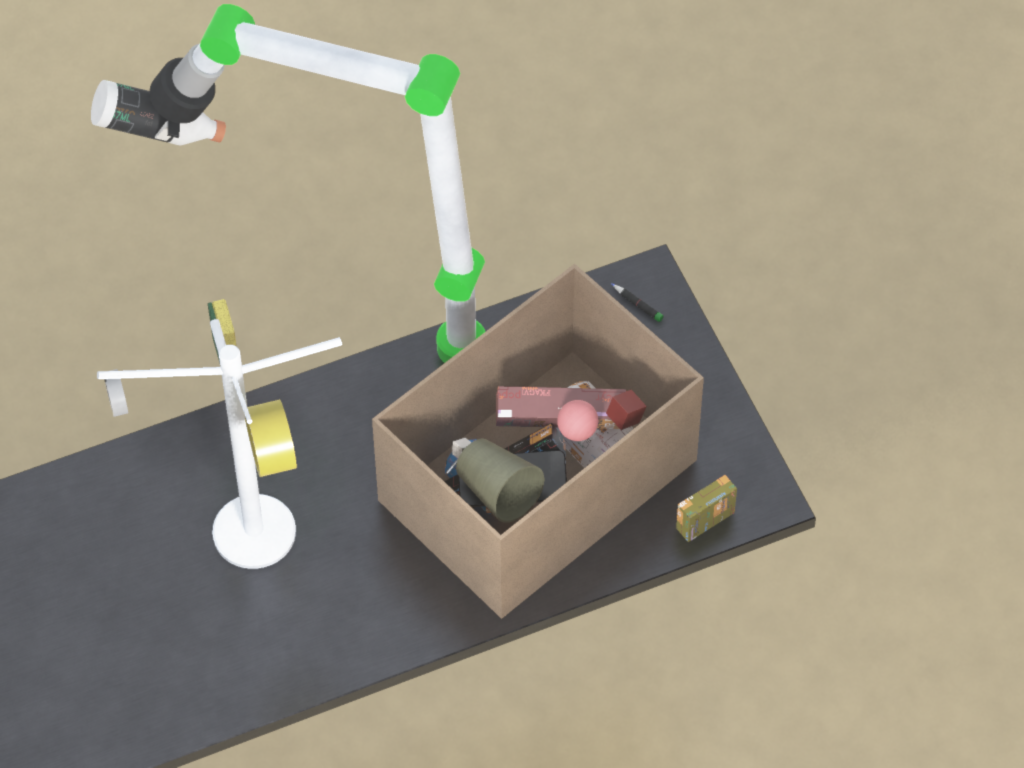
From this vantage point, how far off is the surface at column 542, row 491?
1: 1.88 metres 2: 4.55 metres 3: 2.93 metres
2: 4.55 metres
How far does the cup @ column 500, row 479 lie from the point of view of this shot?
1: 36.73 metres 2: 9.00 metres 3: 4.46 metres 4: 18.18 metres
3: 4.46 metres
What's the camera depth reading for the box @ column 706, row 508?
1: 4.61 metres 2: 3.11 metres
1: 4.61 metres
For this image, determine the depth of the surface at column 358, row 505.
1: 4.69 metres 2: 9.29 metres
1: 4.69 metres
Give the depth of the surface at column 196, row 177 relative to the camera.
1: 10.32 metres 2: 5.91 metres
2: 5.91 metres
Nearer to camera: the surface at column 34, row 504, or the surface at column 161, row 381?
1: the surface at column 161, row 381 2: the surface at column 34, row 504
2: the surface at column 34, row 504
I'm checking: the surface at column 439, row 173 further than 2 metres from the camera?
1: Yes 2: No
1: Yes
